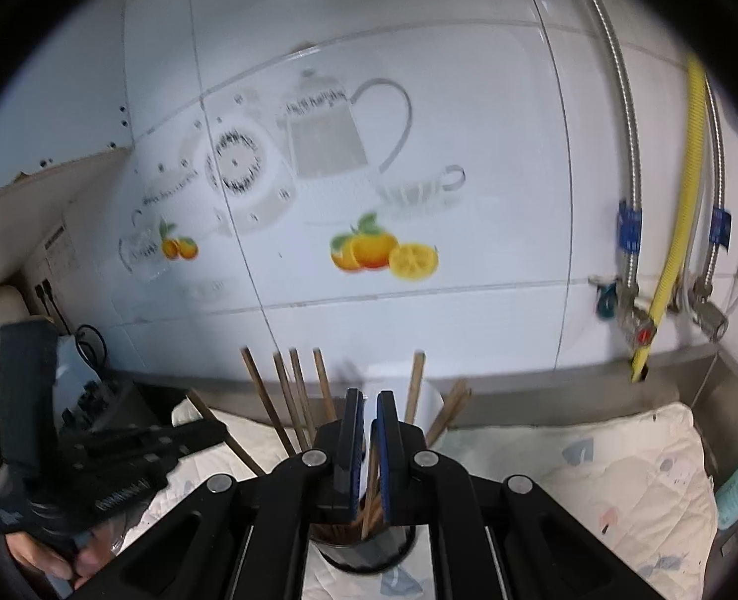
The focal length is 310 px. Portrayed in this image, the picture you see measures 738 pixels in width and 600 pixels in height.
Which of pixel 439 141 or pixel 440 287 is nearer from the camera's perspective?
pixel 439 141

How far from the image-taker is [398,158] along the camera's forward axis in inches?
9.35

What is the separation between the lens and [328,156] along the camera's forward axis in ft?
0.807

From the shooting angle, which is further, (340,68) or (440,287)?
(440,287)

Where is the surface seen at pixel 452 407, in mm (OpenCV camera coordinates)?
(62, 79, 209)

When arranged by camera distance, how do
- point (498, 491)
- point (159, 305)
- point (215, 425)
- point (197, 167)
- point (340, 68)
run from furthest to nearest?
point (159, 305)
point (197, 167)
point (340, 68)
point (215, 425)
point (498, 491)

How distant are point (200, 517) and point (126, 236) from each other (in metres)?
0.430

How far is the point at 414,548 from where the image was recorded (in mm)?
247

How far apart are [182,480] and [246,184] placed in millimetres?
446

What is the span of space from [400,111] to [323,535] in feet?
1.186

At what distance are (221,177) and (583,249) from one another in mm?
365

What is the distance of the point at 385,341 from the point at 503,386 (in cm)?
14.1

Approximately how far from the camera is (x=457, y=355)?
1.048 feet

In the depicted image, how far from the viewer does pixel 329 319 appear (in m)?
0.327

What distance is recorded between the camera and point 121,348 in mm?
454

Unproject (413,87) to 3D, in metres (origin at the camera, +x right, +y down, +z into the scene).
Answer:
(0.036, -0.176, 0.205)

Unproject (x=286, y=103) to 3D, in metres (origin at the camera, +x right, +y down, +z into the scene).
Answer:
(-0.073, -0.178, 0.226)

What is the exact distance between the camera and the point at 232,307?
1.129 feet

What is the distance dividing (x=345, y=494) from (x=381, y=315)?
24.7 cm

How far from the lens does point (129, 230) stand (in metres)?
0.317

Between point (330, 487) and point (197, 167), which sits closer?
point (330, 487)

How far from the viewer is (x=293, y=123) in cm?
23.5

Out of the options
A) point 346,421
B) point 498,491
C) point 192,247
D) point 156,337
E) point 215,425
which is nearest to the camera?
point 498,491
